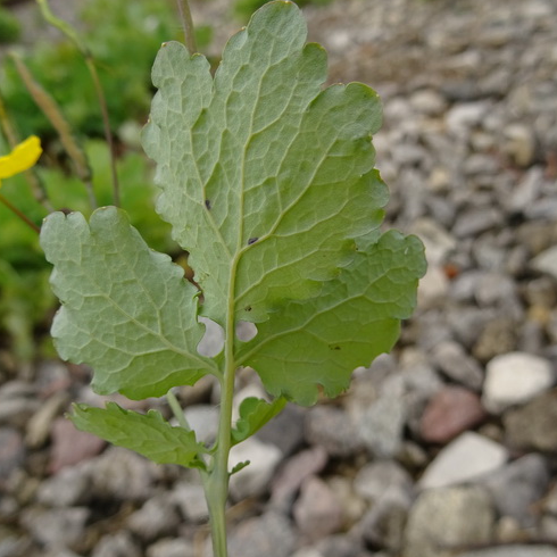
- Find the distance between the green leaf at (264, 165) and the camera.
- 0.144 m
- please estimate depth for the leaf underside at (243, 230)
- 0.149 m
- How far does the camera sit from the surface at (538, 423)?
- 0.298 m
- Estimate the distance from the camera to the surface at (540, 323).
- 0.364 m
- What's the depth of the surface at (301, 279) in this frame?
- 0.151 m
